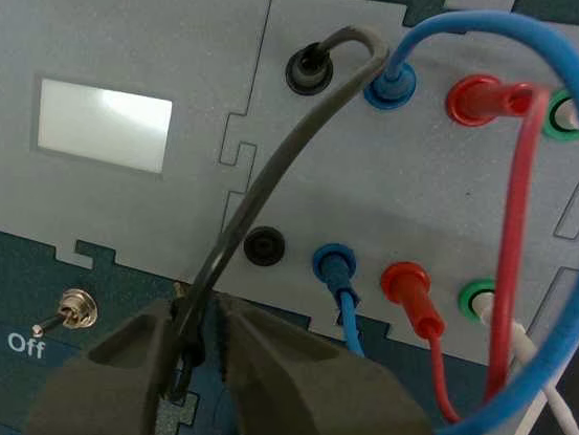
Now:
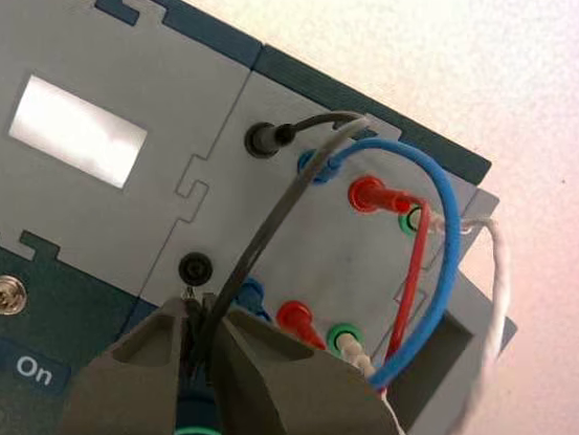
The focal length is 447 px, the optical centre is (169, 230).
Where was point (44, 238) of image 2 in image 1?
[97, 244]
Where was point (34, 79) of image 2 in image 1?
[46, 82]
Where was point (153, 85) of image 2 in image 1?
[163, 47]
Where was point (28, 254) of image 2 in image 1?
[87, 263]
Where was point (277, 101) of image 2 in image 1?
[317, 15]
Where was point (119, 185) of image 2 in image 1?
[158, 170]
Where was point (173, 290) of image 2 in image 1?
[244, 275]
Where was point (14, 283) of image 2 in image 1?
[80, 295]
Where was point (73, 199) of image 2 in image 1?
[115, 197]
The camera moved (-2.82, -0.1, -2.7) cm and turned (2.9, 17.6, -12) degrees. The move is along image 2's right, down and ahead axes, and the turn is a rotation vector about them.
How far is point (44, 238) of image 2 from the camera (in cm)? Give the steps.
Match in image 1: (97, 244)
Lens distortion: small
Corrected for the turn = (97, 244) rotated by (-2.9, -17.6, 12) degrees = (-60, 237)
Disparity in x = -60 − 44 = -104 px
Pixels from centre = -60 − 169 = -229 px
Depth = (focal length × move right − pixels from centre × move ahead) ÷ disparity = (447 × (-2.82) − (-229) × (-2.7)) ÷ (-104) = (-1260.54 − 618.3) ÷ (-104) = -1878.84 ÷ (-104) = 18.1 cm
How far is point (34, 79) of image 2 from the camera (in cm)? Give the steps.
Match in image 1: (46, 82)
Lens distortion: small
Corrected for the turn = (46, 82) rotated by (-2.9, -17.6, 12) degrees = (-78, 49)
Disparity in x = -78 − 34 = -112 px
Pixels from centre = -78 − 169 = -247 px
Depth = (focal length × move right − pixels from centre × move ahead) ÷ disparity = (447 × (-2.82) − (-247) × (-2.7)) ÷ (-112) = (-1260.54 − 666.9) ÷ (-112) = -1927.44 ÷ (-112) = 17.2 cm
